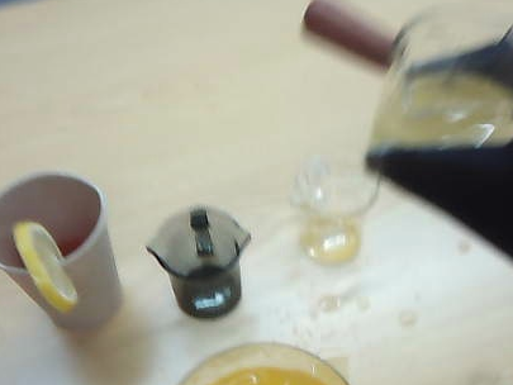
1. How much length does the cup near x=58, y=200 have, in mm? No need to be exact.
103 mm
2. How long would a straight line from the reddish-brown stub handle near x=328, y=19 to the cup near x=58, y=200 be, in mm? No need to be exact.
224 mm
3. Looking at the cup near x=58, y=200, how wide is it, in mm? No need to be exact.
71 mm
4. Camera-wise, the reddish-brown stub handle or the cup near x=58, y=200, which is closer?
The reddish-brown stub handle
